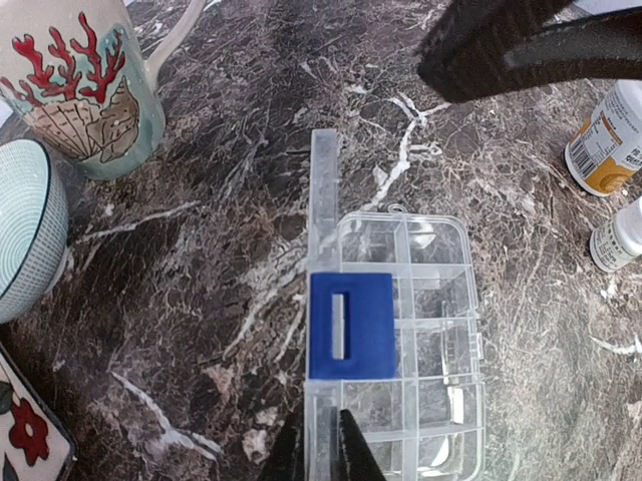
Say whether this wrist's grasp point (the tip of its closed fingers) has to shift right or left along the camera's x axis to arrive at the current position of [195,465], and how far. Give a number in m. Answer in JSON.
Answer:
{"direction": "left", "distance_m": 0.058}

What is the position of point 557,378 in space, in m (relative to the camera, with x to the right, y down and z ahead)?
(0.131, 0.073, 0.142)

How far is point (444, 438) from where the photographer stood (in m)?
0.133

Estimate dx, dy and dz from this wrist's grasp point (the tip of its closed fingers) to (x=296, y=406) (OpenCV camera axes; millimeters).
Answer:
(-10, 21, 53)

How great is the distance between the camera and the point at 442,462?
0.427 ft

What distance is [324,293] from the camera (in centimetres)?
7.7

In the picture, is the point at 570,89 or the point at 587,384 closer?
the point at 587,384

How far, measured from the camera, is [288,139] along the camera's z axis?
0.674 ft

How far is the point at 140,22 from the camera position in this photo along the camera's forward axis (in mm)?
285

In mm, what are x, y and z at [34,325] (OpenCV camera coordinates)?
(-172, 52, 161)

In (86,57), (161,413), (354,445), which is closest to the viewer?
(354,445)

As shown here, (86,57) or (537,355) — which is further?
(537,355)

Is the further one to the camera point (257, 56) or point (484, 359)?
point (257, 56)

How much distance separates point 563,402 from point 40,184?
321 mm

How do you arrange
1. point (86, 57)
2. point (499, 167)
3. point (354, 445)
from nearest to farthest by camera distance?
1. point (354, 445)
2. point (86, 57)
3. point (499, 167)

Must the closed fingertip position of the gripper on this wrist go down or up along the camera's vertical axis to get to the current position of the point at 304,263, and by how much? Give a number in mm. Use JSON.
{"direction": "up", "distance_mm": 43}

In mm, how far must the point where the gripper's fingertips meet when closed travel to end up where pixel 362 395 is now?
52

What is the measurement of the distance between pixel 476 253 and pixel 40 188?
0.844 ft

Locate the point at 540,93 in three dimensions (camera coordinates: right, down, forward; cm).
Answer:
(18.9, -12.3, 22.4)

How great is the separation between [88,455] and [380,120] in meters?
0.264

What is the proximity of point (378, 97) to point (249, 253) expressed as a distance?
0.137 metres

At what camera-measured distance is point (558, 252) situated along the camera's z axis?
170 millimetres

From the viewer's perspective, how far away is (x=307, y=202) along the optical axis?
0.613 ft

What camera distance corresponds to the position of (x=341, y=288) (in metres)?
0.078

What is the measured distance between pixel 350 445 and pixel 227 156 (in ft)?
0.576

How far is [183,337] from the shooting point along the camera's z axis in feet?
0.522

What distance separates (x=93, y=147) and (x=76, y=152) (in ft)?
0.040
